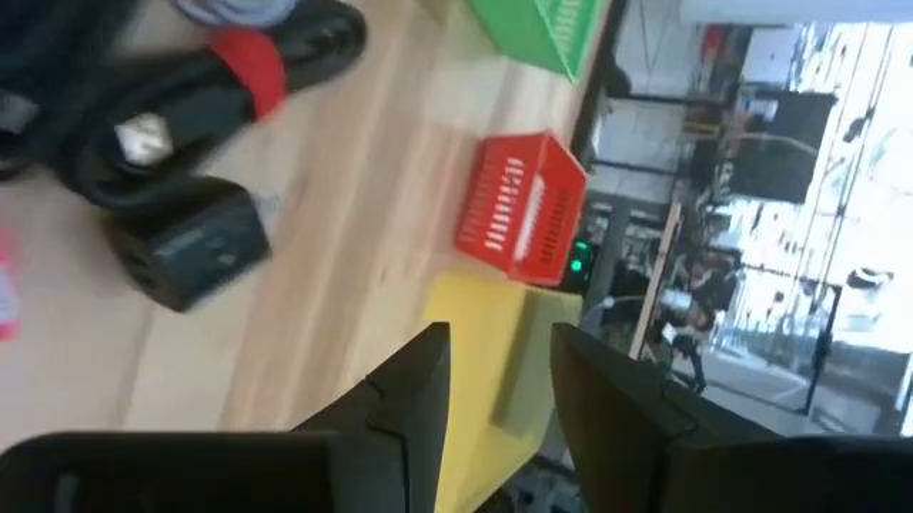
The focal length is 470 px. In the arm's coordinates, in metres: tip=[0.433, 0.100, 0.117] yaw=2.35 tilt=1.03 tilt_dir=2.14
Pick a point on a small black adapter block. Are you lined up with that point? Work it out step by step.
Small black adapter block: pixel (193, 250)
Where the gripper would land if lowered straight down: (231, 230)
Error right in the image ≈ -0.015 m
Error up in the image ≈ -0.001 m
Image right, in the arm's axes = (cos(yaw), sin(yaw)) = (cos(2.35), sin(2.35)) = (-0.703, 0.711)
Image up, in the arm's axes = (-sin(yaw), cos(yaw)) = (-0.711, -0.703)
Move = error right · image right + error up · image up = -0.015 · (-0.703, 0.711) + (-0.001) · (-0.711, -0.703) = (0.011, -0.010) m
Target = tip + move = (0.433, 0.100) + (0.011, -0.010) = (0.444, 0.090) m
Length of the move = √(0.011² + (-0.010)²) = 0.015 m
Lined up (within 0.02 m)? 0.015 < 0.02, so yes
